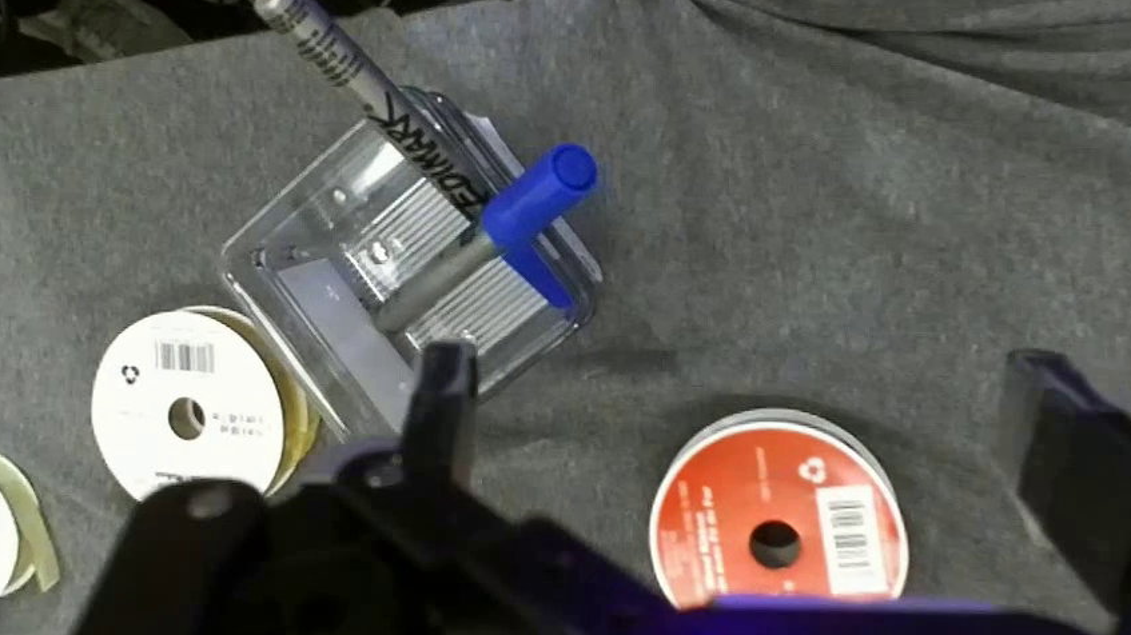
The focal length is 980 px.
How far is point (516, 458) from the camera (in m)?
0.432
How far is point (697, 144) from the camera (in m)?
0.397
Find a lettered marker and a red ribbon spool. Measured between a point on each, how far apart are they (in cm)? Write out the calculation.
Lettered marker: at (377, 92), depth: about 30.9 cm
Red ribbon spool: at (779, 502), depth: about 38.9 cm
Gap across the image: about 20.6 cm
Depth gap = 38.9 - 30.9 = 8.0 cm
Total distance = sqrt(gap across the image^2 + depth gap^2) = sqrt(20.6^2 + 8.0^2) = 22.1 cm
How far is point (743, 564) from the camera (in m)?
0.396
